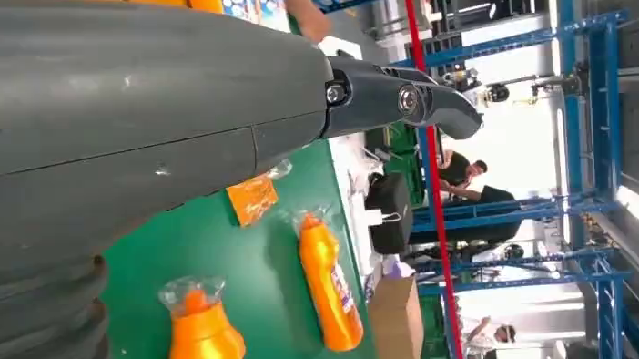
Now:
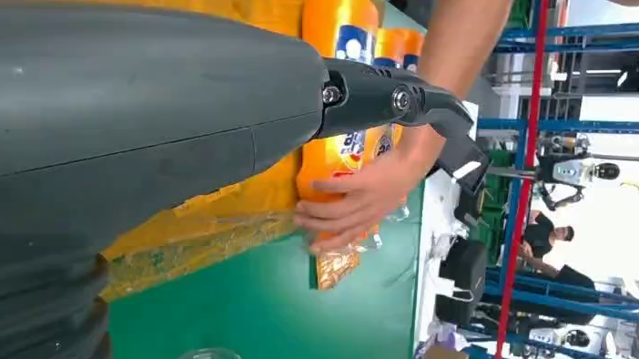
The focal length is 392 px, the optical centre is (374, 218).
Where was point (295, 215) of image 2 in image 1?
hidden
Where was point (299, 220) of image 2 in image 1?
hidden
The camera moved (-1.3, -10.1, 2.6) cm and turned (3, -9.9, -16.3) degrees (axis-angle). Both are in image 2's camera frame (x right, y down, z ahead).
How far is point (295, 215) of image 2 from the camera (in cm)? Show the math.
Same point in image 1: hidden, so can't triangulate
Estimated depth ≈ 48.7 cm
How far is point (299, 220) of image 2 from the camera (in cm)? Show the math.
Same point in image 1: hidden, so can't triangulate
Estimated depth ≈ 48.6 cm
